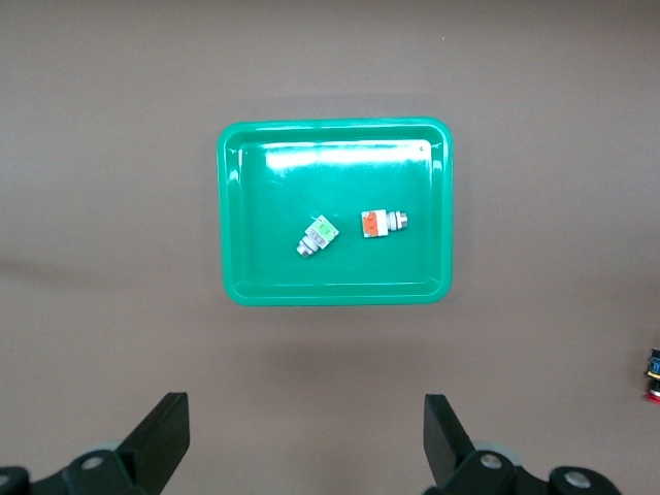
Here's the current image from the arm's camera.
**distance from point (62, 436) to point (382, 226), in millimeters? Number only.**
619

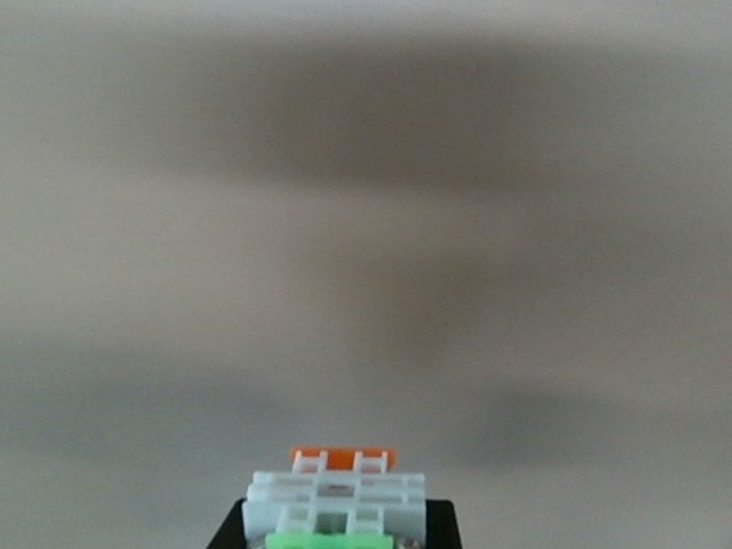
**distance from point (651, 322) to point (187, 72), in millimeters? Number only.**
135

